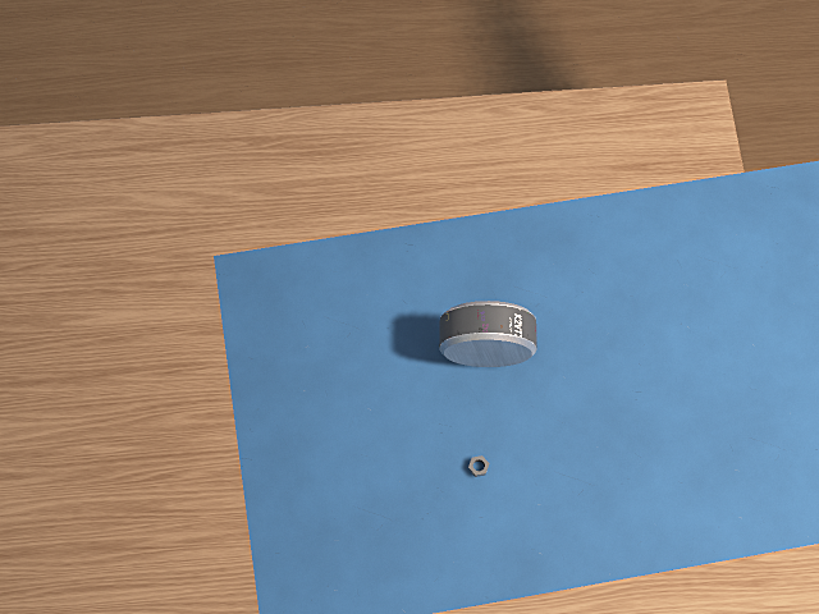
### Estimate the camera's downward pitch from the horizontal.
70 degrees

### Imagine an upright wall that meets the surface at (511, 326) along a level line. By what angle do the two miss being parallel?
66 degrees

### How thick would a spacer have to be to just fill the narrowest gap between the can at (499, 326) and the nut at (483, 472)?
8 centimeters

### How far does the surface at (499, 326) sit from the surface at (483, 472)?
13 centimeters

